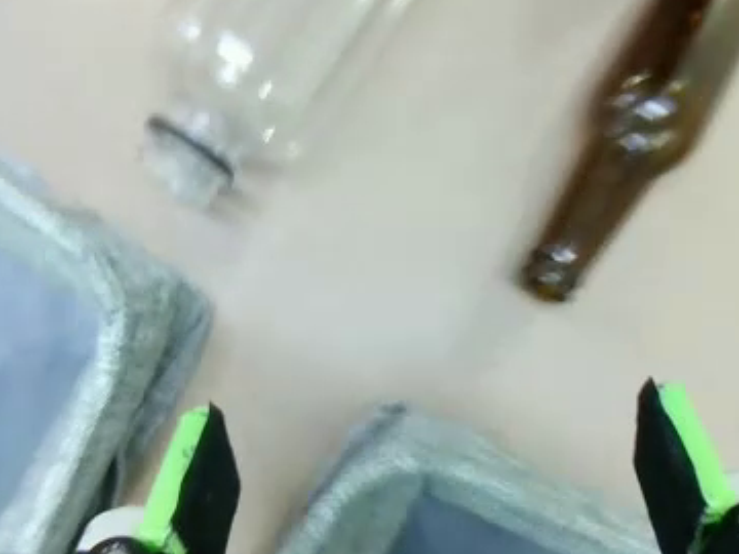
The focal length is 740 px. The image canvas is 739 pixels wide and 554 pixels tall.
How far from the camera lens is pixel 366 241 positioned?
325 mm

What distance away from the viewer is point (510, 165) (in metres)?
0.333

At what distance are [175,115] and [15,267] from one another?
99mm

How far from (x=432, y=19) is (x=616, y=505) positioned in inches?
9.38

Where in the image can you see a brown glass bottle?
[647, 113]

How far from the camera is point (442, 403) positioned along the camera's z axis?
32.0cm

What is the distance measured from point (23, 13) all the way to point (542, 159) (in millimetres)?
262

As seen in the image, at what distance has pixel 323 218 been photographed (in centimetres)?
32.5

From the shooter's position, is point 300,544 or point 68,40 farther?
point 68,40

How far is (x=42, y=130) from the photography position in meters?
0.322

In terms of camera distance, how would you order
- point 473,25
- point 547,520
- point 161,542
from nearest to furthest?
point 161,542, point 547,520, point 473,25

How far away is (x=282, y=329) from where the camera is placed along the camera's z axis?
0.319m

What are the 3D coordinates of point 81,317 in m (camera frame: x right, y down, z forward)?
(-0.124, 0.018, 0.307)

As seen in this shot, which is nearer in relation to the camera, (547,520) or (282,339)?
(547,520)

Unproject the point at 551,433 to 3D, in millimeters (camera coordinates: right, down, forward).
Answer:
(80, 70, 321)

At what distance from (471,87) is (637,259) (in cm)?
11.1

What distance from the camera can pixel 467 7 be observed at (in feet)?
1.115

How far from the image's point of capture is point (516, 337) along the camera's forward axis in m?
0.325
